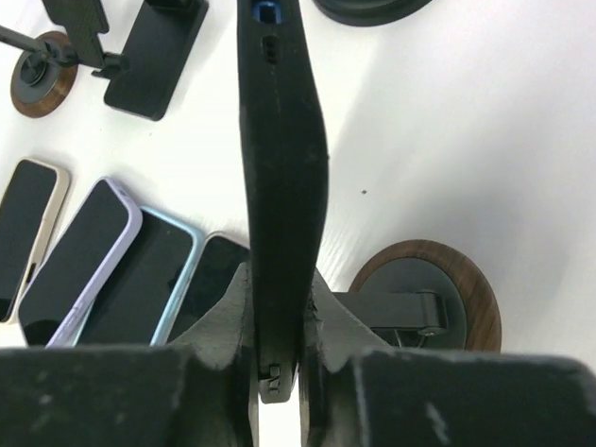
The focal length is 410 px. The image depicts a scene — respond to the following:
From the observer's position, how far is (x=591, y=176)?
0.220 m

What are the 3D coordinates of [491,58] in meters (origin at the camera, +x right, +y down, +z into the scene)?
(0.117, -0.100, 0.251)

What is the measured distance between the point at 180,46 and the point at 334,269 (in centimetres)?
23.1

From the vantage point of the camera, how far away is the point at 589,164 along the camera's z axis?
22.1 centimetres

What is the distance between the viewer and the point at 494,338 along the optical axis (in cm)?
20.0

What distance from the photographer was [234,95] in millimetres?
318

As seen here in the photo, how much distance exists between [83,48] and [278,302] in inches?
12.05

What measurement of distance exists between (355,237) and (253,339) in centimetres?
18.2

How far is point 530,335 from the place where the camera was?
0.216 metres

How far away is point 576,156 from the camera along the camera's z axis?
224mm

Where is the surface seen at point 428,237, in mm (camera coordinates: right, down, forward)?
(77, 8, 245)

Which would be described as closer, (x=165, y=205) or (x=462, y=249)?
(x=462, y=249)

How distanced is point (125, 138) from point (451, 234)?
0.279 meters

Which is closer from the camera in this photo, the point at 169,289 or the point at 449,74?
the point at 449,74

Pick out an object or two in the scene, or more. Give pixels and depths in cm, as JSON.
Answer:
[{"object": "dark phone", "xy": [283, 158], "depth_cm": 6.6}, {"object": "phone stand", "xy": [425, 300], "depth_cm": 20.2}]

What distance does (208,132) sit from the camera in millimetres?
320

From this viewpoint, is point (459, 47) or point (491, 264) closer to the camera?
point (491, 264)

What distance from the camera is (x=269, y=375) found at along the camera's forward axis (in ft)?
0.343
